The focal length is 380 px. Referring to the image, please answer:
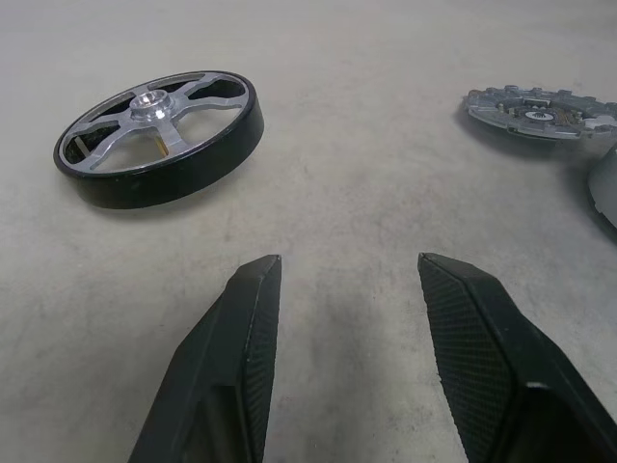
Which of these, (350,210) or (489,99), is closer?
(350,210)

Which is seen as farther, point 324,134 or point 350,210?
point 324,134

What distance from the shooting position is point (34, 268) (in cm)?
14.2

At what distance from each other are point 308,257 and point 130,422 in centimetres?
8.2

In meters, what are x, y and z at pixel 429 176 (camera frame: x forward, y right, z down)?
(0.196, 0.062, -0.030)

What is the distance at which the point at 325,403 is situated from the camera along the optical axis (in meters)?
0.11

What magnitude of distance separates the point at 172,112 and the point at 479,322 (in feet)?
0.47

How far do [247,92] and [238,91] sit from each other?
0.01m

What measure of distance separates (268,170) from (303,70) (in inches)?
4.67

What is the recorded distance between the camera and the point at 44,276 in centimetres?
14.0

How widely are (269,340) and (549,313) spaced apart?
0.369 ft

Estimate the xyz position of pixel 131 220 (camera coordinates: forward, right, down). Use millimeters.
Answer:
(160, -75, -6)

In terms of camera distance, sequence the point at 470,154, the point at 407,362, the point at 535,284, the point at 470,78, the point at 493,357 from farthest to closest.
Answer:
the point at 470,78 → the point at 470,154 → the point at 535,284 → the point at 407,362 → the point at 493,357

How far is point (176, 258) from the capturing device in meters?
0.15

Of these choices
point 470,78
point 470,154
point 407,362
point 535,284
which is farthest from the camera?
point 470,78

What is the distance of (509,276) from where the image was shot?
153mm

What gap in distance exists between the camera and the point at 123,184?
0.459 feet

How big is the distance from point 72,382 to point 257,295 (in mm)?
78

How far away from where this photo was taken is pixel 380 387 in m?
0.12

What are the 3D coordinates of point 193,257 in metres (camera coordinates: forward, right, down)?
(0.149, -0.046, 0.009)

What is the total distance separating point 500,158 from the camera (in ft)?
0.69

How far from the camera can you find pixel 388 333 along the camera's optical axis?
5.21 inches

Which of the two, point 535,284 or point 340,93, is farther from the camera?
point 340,93
